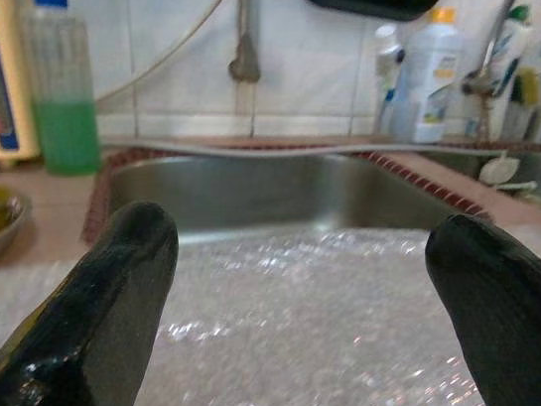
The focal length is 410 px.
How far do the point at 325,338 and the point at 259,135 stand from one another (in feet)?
1.719

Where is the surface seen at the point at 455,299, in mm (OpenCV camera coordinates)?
(43, 22, 90)

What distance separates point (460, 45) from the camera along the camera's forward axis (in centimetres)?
66.6

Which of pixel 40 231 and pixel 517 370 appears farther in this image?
pixel 40 231

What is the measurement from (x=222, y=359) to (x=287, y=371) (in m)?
0.031

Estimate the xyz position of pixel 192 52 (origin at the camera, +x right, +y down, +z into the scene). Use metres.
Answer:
(-0.119, -0.229, 0.607)

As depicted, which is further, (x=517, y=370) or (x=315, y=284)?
(x=315, y=284)

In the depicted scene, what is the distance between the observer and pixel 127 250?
75 millimetres

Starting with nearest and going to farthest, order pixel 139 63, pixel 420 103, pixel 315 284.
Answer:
1. pixel 315 284
2. pixel 139 63
3. pixel 420 103

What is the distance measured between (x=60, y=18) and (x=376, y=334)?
405mm

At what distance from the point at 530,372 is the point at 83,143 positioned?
464 mm

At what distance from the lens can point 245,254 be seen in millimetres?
272

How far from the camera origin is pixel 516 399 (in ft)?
0.225

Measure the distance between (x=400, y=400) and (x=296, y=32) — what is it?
59.7 cm

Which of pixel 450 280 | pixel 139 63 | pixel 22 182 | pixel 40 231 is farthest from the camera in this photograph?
pixel 139 63

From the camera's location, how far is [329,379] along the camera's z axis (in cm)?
18.1

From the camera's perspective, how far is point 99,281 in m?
0.066

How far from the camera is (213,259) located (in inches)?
10.40

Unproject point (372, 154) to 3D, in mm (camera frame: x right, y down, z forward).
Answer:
(163, -78, 635)

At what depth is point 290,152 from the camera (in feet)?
2.039

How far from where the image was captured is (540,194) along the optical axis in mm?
794

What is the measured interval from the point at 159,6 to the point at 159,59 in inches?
2.82
